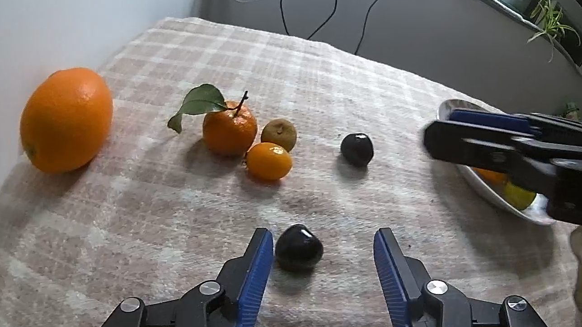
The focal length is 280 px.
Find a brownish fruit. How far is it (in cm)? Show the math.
Pixel: (279, 134)
Edge pixels: (263, 127), (296, 139)
Apparent size = √((296 − 263)² + (139 − 127)²) = 35 px
True size ≈ 2.5 cm
Distance from the camera = focal length × true size ÷ apparent size = 280 × 2.5 ÷ 35 = 20.0 cm
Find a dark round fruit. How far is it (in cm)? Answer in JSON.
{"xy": [298, 248], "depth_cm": 13.6}
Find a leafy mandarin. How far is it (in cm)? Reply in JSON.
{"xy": [229, 128], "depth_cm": 16.7}
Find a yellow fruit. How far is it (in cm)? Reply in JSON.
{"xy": [518, 195], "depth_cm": 19.5}
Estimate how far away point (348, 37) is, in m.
0.619
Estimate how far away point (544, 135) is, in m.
0.127
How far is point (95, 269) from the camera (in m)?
0.099
